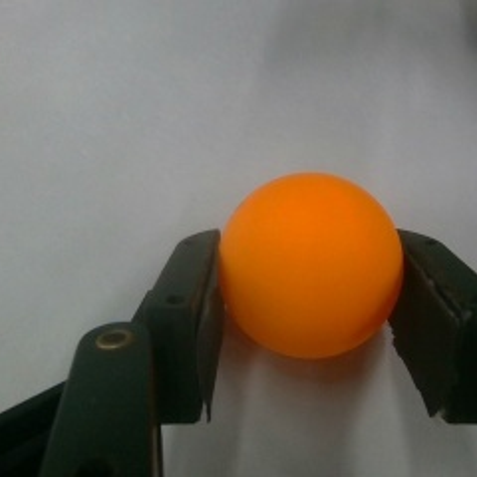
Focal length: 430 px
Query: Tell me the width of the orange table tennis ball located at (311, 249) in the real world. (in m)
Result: 0.034 m
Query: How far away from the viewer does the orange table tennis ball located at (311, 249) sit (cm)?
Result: 7.0 cm
